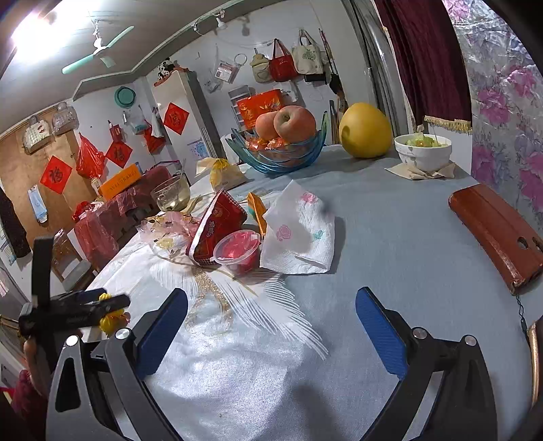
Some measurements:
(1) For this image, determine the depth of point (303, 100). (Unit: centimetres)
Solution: ~227.0 cm.
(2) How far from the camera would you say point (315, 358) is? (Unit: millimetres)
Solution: ~131 mm.
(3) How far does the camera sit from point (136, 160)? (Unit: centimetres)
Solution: ~246.5 cm.
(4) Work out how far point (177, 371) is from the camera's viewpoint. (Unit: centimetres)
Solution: ~14.6 cm.
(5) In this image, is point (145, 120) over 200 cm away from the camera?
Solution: Yes.
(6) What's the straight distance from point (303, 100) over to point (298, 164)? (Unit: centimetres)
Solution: ~235.4 cm.
